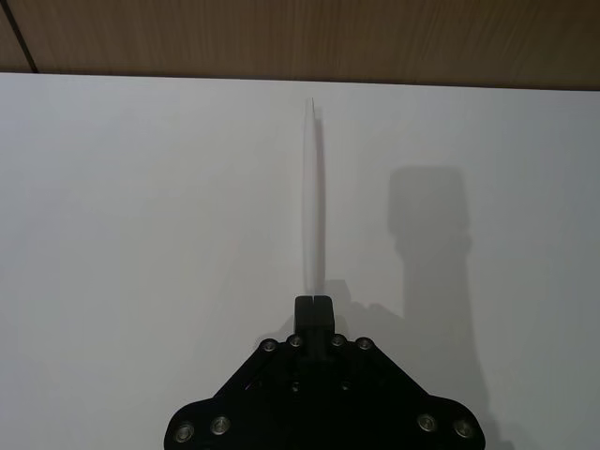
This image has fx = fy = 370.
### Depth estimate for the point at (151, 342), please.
17.3 centimeters.

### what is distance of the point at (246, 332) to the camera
18.0 centimeters.

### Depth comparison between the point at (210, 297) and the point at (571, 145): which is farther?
The point at (571, 145).

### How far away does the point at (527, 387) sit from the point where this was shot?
17.4 centimeters.

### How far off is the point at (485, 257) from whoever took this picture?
22.4 centimeters.

